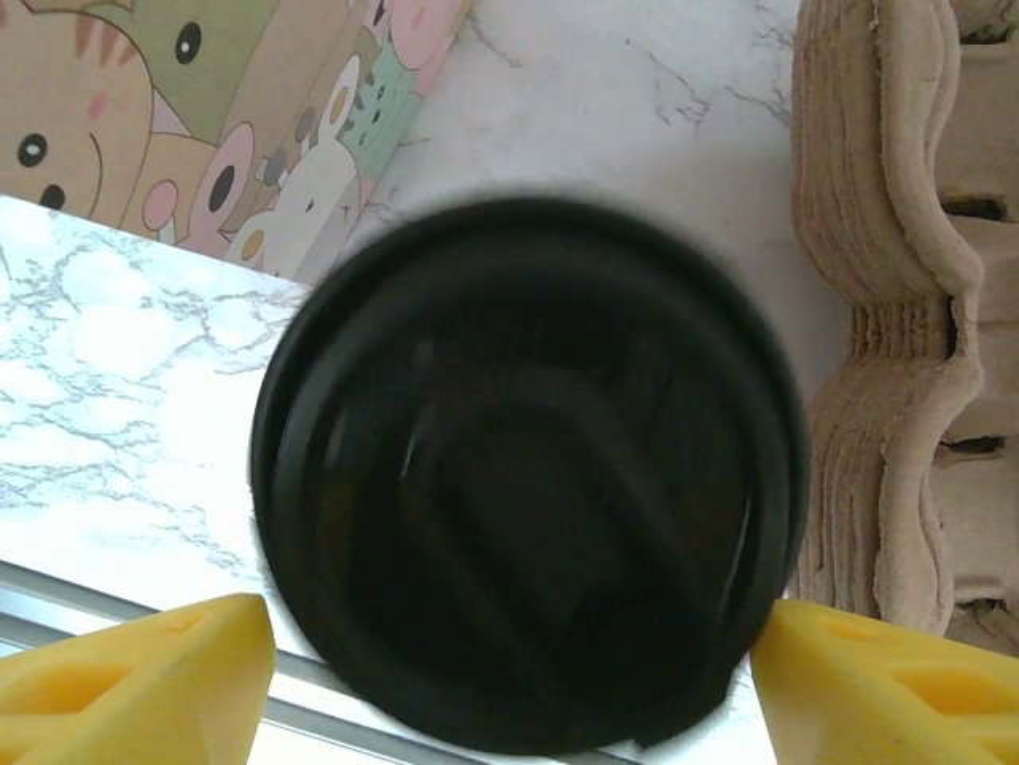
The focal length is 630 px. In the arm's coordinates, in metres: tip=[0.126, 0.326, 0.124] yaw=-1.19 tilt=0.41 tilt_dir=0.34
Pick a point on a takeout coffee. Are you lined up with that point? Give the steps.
Takeout coffee: at (524, 478)
Spot straight below the gripper: (512, 626)
Gap right in the picture: about 0.002 m
Gap up in the picture: about 0.024 m
Picture right, in the arm's axes = (cos(yaw), sin(yaw)) = (cos(-1.19), sin(-1.19)) = (0.372, -0.928)
Picture up, in the arm's axes = (-sin(yaw), cos(yaw)) = (0.928, 0.372)
Move = gap right * picture right + gap up * picture up = 0.002 * (0.372, -0.928) + 0.024 * (0.928, 0.372) = (0.023, 0.007) m
Goal = tip + move = (0.126, 0.326) + (0.023, 0.007) = (0.149, 0.333) m
Length of the move = sqrt(0.023^2 + 0.007^2) = 0.024 m
Lined up (within 0.02 m)? 0.024 >= 0.02, so no
